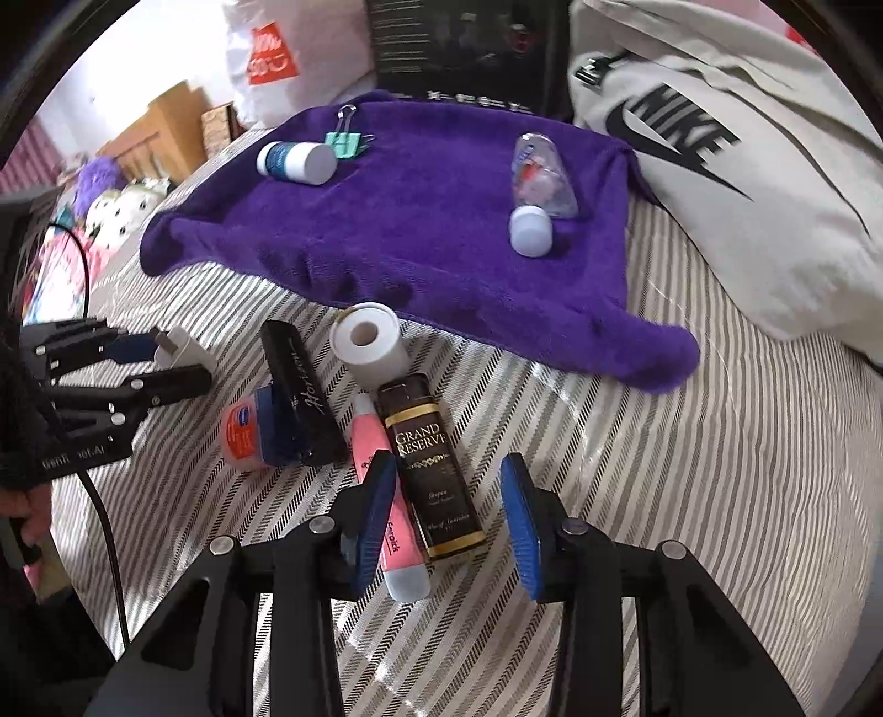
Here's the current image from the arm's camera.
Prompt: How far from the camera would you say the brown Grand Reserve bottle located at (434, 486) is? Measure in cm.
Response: Depth: 12.4 centimetres.

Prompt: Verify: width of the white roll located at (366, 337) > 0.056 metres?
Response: No

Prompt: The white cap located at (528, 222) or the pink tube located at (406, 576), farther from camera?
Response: The white cap.

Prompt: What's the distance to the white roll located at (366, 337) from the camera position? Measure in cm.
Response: About 13.8 centimetres.

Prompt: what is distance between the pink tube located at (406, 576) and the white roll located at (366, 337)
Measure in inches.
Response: They're about 3.8 inches apart.

